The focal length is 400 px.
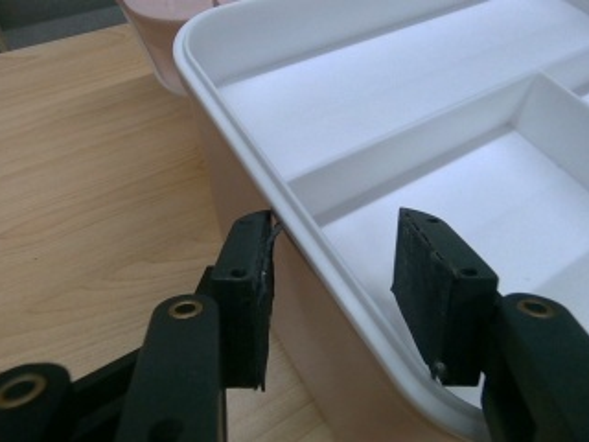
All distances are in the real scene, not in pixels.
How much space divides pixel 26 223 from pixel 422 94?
24.1 centimetres

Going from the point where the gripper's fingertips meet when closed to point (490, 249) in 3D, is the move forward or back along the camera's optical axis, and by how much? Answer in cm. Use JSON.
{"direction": "forward", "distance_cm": 5.8}

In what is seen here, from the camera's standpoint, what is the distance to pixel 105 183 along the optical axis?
0.850 ft

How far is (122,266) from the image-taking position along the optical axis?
0.23 metres

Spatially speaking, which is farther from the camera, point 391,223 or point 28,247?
point 28,247

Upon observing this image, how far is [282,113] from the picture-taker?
0.642 feet

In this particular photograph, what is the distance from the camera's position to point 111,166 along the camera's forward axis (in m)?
0.27

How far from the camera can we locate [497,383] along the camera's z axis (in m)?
0.07

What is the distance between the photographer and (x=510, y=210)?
18.2 cm

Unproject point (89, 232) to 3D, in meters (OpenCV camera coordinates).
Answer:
(-0.123, 0.007, 0.238)

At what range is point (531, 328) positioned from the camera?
0.06 m

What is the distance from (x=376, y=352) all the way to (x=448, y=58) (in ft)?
0.67

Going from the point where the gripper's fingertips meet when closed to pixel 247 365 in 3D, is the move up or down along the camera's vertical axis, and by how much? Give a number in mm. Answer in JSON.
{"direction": "down", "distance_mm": 20}

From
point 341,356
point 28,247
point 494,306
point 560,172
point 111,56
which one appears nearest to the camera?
point 494,306

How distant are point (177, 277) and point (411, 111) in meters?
0.15

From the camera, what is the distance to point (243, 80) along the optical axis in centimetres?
20.4

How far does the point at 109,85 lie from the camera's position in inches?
12.25

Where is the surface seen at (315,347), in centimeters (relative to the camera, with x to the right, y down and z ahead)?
(0.7, 4.4, 13.8)

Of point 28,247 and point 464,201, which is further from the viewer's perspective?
point 28,247

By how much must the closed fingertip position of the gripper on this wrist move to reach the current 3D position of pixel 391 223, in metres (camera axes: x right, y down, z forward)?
(0.033, -0.006, 0.060)

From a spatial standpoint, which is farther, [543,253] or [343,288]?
[543,253]

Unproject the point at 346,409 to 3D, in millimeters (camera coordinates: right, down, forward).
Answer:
(18, 66, 140)

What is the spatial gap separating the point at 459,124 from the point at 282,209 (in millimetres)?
129

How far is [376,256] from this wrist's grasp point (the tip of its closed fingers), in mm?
58

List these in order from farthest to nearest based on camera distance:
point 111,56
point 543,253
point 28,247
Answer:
point 111,56
point 28,247
point 543,253

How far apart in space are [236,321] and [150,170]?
0.718 feet
